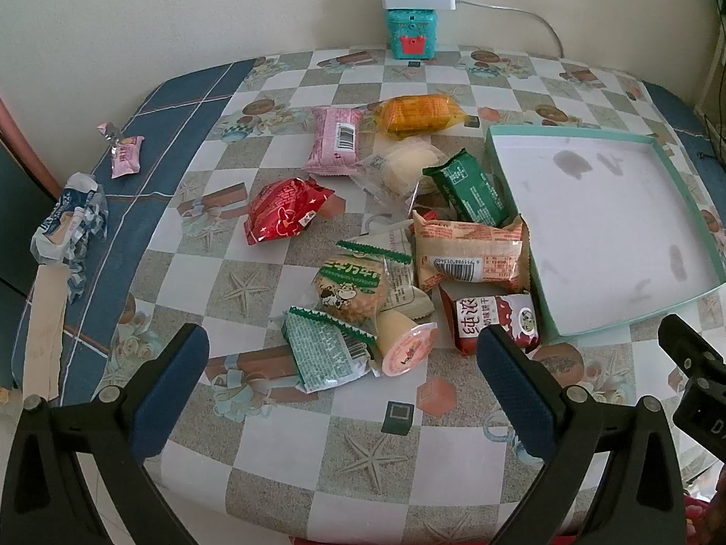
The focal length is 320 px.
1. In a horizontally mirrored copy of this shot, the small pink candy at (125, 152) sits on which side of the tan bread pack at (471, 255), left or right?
Right.
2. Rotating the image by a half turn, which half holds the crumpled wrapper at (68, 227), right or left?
Right.
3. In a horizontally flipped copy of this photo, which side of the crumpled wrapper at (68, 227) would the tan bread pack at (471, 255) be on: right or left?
Left.
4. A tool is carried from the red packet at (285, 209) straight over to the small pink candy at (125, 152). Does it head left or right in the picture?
Left.
